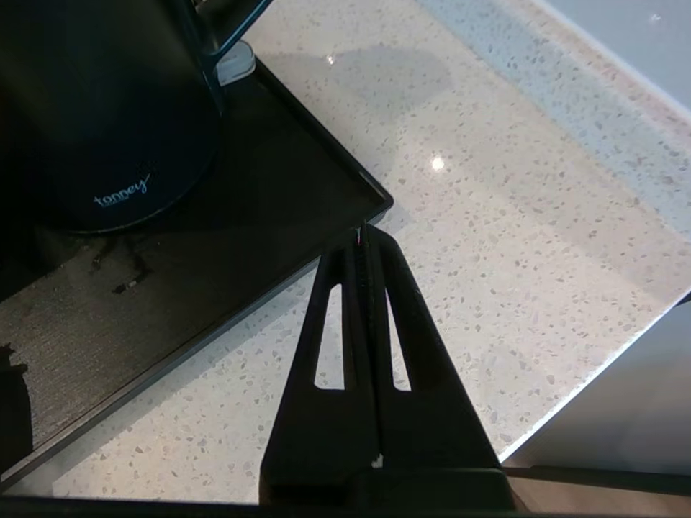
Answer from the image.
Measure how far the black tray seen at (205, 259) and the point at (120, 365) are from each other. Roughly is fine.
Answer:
7 centimetres
